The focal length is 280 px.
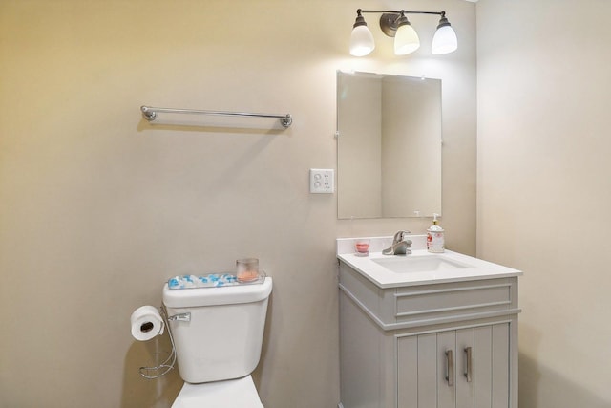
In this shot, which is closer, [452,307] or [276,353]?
[452,307]

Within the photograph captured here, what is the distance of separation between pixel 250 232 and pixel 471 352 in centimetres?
100

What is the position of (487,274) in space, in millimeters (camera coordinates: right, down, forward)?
(666, 259, 1020)

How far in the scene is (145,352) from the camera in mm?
1242

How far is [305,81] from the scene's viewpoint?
1.35m

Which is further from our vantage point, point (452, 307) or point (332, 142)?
point (332, 142)

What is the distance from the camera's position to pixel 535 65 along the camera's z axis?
1.23 m

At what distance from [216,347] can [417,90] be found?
1.57m

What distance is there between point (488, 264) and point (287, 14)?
1450 millimetres

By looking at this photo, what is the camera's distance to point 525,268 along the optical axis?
1301mm

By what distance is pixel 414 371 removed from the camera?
0.97m

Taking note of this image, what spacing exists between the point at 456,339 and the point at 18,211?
180 cm

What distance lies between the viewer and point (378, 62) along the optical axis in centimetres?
143

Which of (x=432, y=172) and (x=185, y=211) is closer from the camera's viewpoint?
(x=185, y=211)

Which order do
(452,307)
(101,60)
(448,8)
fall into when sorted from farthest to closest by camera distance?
(448,8) > (101,60) > (452,307)

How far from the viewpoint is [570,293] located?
1117 mm

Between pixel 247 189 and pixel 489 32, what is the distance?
1.51 metres

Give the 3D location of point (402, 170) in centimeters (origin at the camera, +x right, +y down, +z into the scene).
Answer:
(52, -18, 149)

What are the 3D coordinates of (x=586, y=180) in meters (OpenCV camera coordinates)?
(1.06, -0.09, 1.05)

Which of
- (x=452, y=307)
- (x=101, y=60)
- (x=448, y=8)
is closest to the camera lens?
(x=452, y=307)

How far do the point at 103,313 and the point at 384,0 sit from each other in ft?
6.56

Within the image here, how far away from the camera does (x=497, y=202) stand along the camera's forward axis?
144cm

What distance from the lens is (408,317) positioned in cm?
97
